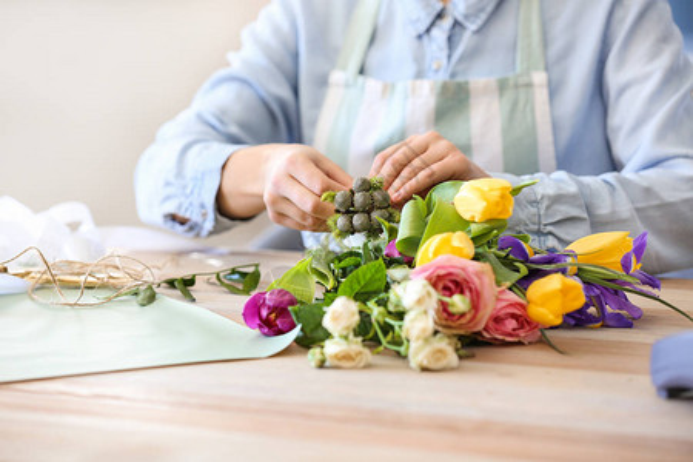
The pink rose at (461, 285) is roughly 6.4 centimetres across.
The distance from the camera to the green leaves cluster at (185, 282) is 108.9 centimetres.
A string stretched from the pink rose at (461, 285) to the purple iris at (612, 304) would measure 17.4 centimetres.
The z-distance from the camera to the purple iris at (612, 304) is 89.6 centimetres.
